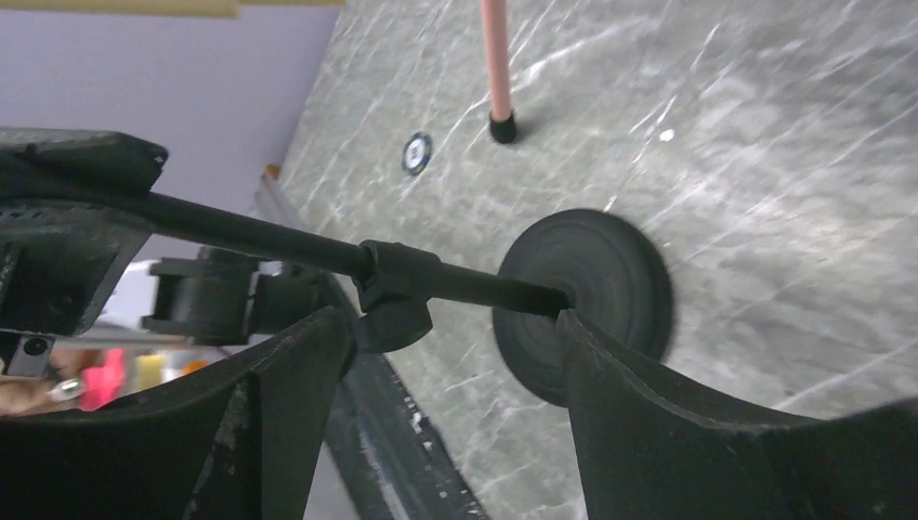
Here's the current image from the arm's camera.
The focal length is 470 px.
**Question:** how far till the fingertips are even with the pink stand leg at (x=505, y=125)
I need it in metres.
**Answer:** 0.19 m

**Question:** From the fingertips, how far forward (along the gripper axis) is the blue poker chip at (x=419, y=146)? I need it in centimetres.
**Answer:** 27 cm

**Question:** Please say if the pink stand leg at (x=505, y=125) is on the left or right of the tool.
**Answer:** Right

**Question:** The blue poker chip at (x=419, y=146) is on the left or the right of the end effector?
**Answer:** Left

